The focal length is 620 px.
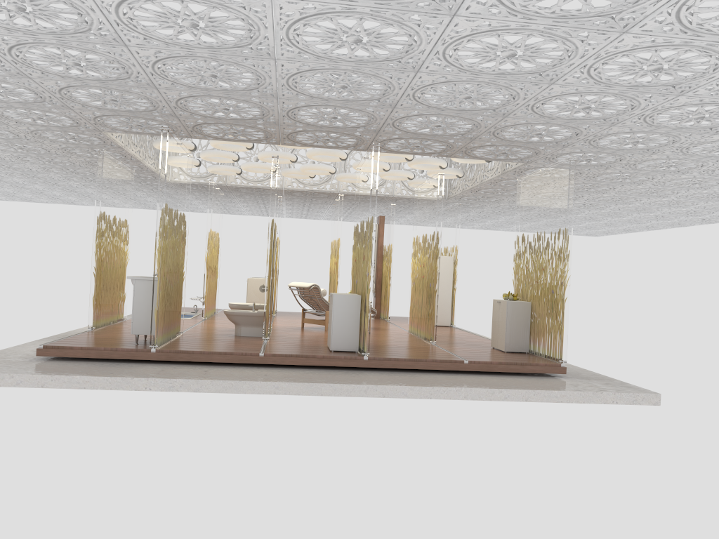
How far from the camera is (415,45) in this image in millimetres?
4854

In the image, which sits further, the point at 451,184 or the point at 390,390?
the point at 451,184

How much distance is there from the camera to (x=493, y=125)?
7215 mm

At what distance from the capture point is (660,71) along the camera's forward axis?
17.0 ft

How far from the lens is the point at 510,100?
20.3ft

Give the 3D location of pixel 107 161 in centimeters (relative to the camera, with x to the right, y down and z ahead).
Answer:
(-370, -159, 913)

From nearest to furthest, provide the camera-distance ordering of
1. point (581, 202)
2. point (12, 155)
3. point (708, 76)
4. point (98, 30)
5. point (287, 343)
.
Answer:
point (98, 30) → point (708, 76) → point (287, 343) → point (12, 155) → point (581, 202)

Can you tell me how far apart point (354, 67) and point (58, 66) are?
2.80 meters

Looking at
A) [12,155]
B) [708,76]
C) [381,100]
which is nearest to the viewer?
[708,76]

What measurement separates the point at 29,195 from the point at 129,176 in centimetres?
933

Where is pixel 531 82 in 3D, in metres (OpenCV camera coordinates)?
(1.55, -1.68, 5.59)

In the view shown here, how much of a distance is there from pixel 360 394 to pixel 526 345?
3.26 meters

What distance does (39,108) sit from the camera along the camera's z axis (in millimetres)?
7484

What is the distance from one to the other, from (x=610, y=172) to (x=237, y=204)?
1069 centimetres

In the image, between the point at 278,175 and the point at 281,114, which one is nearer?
the point at 281,114

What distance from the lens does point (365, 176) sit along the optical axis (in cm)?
819

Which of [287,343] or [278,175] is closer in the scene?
[287,343]

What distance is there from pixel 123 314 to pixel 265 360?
4.26m

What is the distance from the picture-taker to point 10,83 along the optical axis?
6.46 meters

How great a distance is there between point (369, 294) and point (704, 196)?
25.4ft

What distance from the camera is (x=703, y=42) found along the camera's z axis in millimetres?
4500

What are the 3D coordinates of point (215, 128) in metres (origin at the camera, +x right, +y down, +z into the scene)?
(-1.87, -1.83, 8.10)

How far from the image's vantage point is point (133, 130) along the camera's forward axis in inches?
334
